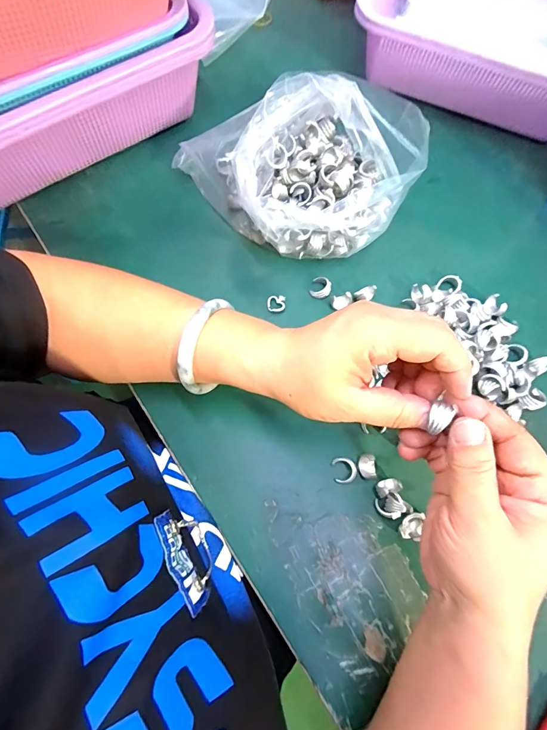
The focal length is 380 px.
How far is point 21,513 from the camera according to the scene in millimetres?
146

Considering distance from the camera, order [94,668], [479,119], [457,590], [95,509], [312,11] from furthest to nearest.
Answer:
1. [312,11]
2. [479,119]
3. [457,590]
4. [95,509]
5. [94,668]

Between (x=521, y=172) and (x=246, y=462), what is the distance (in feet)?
1.375

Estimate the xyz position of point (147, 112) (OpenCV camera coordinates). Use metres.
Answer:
(-0.122, -0.243, 0.364)

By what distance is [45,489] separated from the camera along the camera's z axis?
6.22 inches

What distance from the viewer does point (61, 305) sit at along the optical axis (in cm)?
24.7

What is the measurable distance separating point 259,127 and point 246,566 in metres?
0.350

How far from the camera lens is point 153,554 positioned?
0.184m

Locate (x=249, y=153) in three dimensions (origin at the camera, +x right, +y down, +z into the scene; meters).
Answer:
(-0.022, -0.183, 0.328)

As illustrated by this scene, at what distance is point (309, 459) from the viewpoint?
0.301m

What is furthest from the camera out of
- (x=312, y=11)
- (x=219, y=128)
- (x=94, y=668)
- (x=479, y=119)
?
(x=312, y=11)

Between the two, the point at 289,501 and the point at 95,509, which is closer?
the point at 95,509

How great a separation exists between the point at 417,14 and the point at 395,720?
0.681 meters

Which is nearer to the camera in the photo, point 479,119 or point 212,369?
point 212,369

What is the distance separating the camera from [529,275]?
14.51 inches

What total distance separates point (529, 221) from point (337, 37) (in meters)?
0.358

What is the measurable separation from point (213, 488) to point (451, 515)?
16.8cm

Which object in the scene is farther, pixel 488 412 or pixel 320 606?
pixel 320 606

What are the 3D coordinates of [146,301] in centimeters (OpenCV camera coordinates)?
(-8.6, -4.3, 25.3)

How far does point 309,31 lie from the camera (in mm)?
494

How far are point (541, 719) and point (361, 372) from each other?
0.259 m

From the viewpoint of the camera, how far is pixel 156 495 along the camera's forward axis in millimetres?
210

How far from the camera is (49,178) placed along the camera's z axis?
36.1 centimetres
